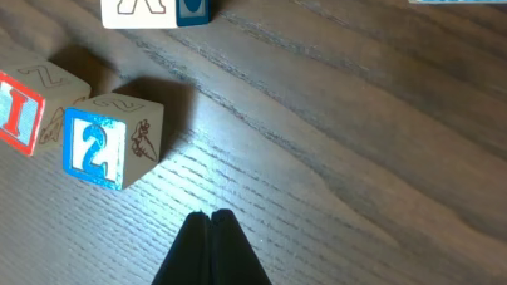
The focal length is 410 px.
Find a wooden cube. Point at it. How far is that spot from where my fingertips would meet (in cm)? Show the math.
Where the fingertips would meet: pixel (203, 241), depth ≈ 9.5 cm
Wooden cube: pixel (114, 123), depth ≈ 15.4 cm
Ahead = object depth − fingertip depth = 15.4 − 9.5 = 5.9 cm
Right of the fingertips ≈ -3.4 cm
Down from the fingertips ≈ -2.3 cm
Distance = √(ahead² + right² + down²) = √(5.9² + (-3.4)² + (-2.3)²) = 7.2 cm
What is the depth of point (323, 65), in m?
0.15
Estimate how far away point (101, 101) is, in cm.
17.1
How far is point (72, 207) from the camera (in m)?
0.21
